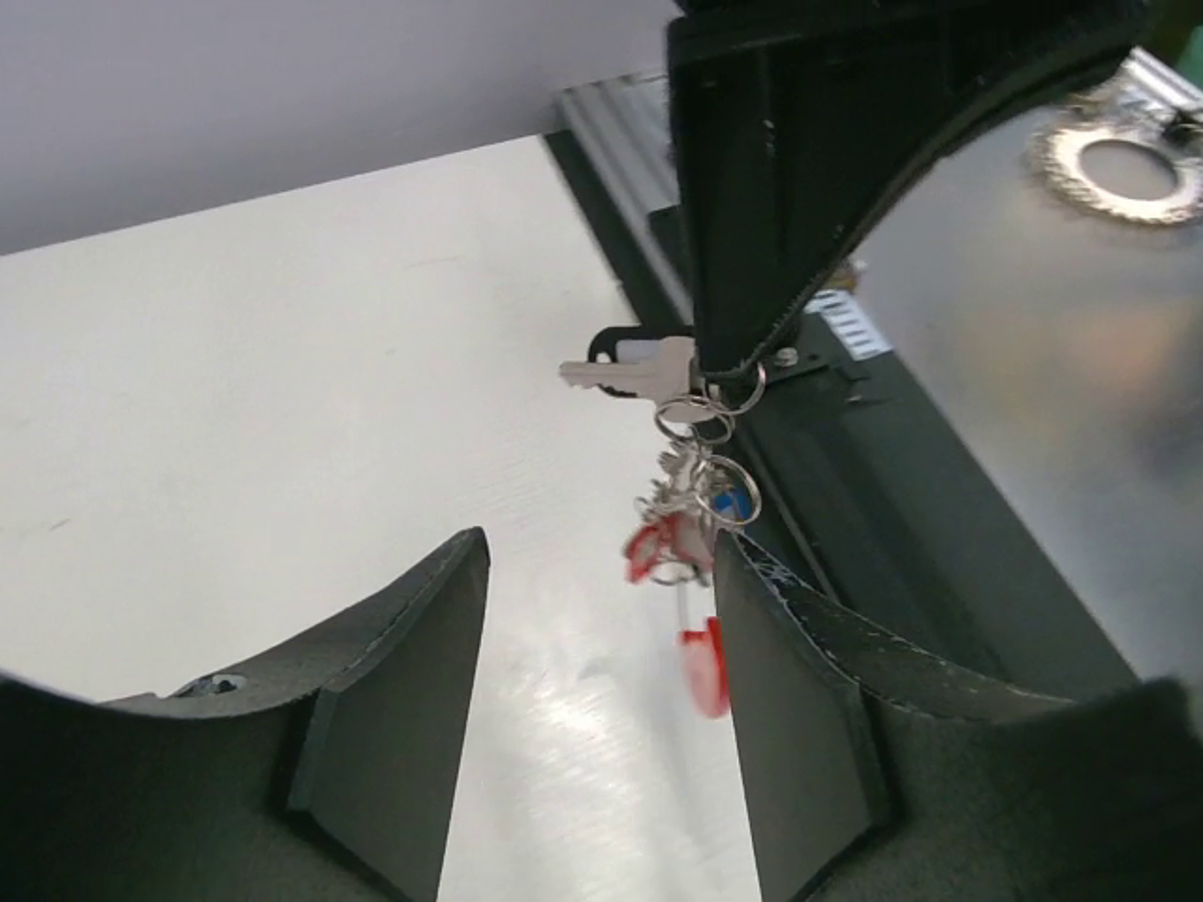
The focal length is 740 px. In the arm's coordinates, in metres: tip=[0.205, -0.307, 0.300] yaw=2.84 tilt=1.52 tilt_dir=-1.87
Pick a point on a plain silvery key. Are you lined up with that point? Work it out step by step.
Plain silvery key: pixel (662, 376)
Going straight down, the gripper lands at: (608, 818)
Gap right in the image ≈ 0.018 m
Gap up in the image ≈ 0.073 m
Image right, in the arm's axes = (cos(yaw), sin(yaw)) = (cos(2.84), sin(2.84)) = (-0.955, 0.297)
Image up, in the arm's axes = (-sin(yaw), cos(yaw)) = (-0.297, -0.955)
Move = gap right × image right + gap up × image up = 0.018 × (-0.955, 0.297) + 0.073 × (-0.297, -0.955) = (-0.039, -0.064) m
Target = tip + move = (0.205, -0.307) + (-0.039, -0.064) = (0.166, -0.371) m
Distance to move = √((-0.039)² + (-0.064)²) = 0.075 m
Lined up (within 0.02 m)? 0.075 ≥ 0.02, so no
